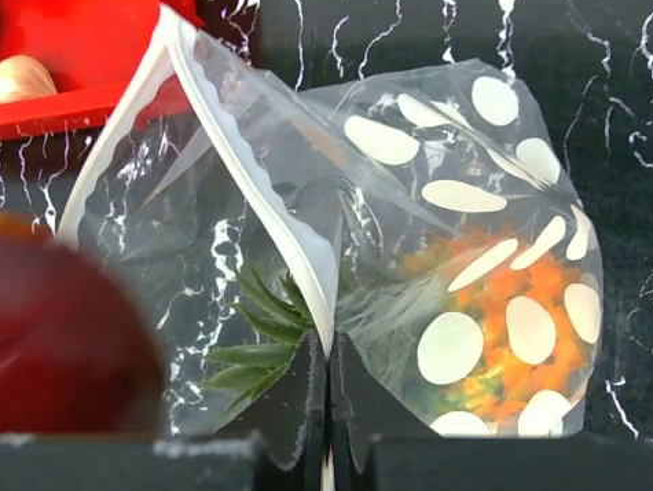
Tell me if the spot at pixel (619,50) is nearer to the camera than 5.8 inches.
no

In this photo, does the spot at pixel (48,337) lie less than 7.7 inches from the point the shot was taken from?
yes

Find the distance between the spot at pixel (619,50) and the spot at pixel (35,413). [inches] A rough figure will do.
14

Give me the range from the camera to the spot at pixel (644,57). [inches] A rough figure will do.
12

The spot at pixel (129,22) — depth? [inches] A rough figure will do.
16

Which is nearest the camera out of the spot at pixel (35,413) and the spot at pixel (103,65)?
spot at pixel (35,413)

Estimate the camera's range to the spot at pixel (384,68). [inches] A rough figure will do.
14

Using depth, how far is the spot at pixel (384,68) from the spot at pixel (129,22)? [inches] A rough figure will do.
8

